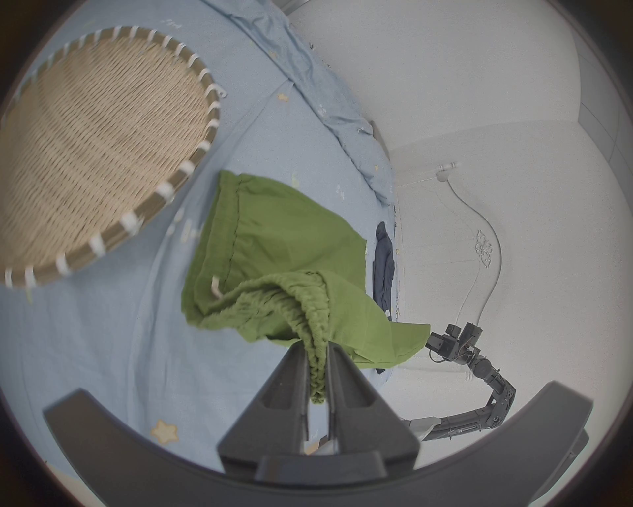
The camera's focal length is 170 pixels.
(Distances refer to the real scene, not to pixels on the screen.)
The vector from pixel <272, 157> to pixel <180, 238> has a length of 0.217 metres.
The vector from pixel <306, 263> to pixel <291, 173> has a length of 0.187 metres.
The depth at pixel <306, 263> is 0.286 metres.
